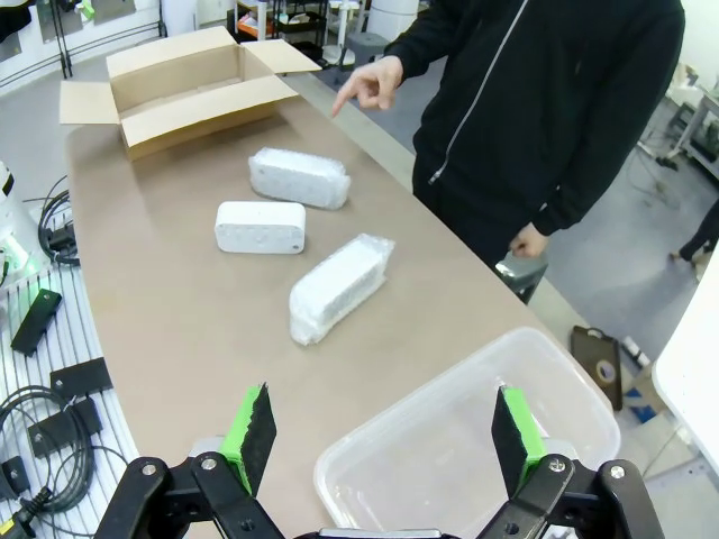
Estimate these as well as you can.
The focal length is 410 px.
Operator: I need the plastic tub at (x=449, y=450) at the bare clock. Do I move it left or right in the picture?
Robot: Left.
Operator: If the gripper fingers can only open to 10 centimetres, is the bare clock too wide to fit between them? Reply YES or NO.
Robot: NO.
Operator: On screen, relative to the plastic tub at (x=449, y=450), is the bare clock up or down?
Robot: Up.
